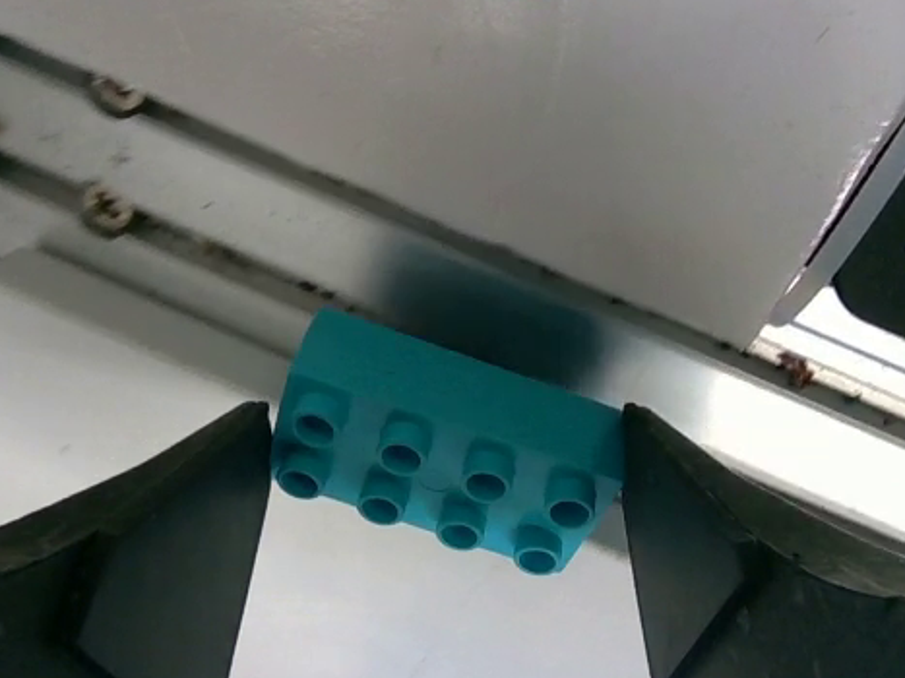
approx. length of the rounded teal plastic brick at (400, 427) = 6.1 centimetres
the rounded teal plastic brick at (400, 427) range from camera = 13.1 centimetres
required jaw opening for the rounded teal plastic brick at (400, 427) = 3.4 centimetres
